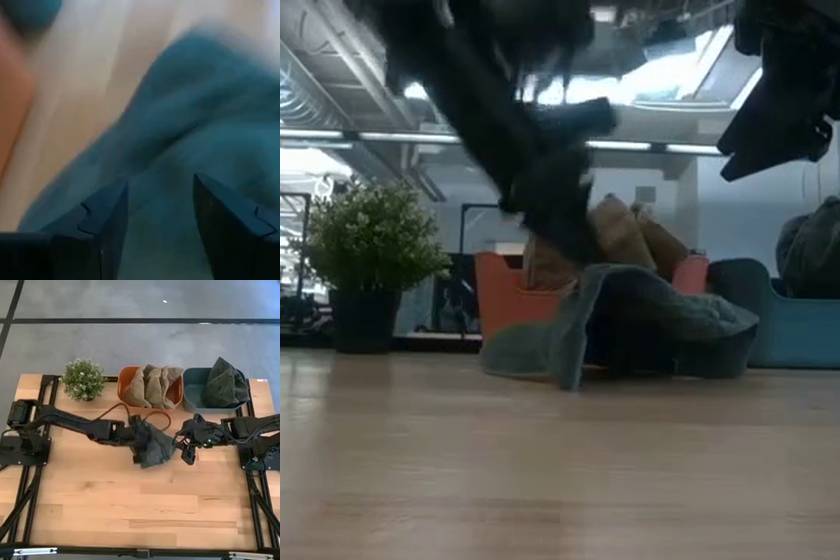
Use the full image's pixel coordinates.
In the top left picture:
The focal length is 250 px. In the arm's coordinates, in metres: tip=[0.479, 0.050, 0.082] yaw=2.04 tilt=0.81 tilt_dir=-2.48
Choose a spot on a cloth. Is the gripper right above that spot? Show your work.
Cloth: pixel (238, 117)
Where the gripper would land: (166, 196)
Error right in the picture ≈ 0.042 m
Error up in the picture ≈ 0.044 m
Picture right, in the arm's axes = (cos(yaw), sin(yaw)) = (cos(2.04), sin(2.04)) = (-0.452, 0.892)
Picture up, in the arm's axes = (-sin(yaw), cos(yaw)) = (-0.892, -0.452)
Move = error right × picture right + error up × picture up = 0.042 × (-0.452, 0.892) + 0.044 × (-0.892, -0.452) = (-0.058, 0.018) m
New position = tip + move = (0.479, 0.050) + (-0.058, 0.018) = (0.421, 0.068) m
Distance to move = √((-0.058)² + 0.018²) = 0.061 m
Lined up (within 0.02 m)? 0.061 ≥ 0.02, so no
